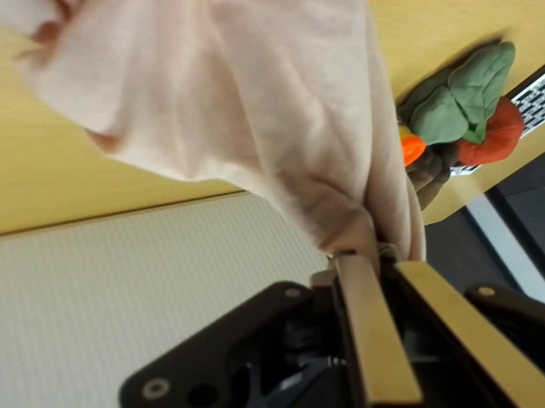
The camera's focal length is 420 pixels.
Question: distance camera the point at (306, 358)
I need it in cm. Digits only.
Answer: 12.1

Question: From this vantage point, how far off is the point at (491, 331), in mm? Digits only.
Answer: 93

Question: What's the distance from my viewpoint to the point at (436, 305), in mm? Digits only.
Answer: 105

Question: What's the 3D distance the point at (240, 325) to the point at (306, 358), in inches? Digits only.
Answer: 1.2

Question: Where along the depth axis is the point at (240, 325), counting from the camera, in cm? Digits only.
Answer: 10.2

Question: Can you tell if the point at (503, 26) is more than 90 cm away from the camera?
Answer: No.

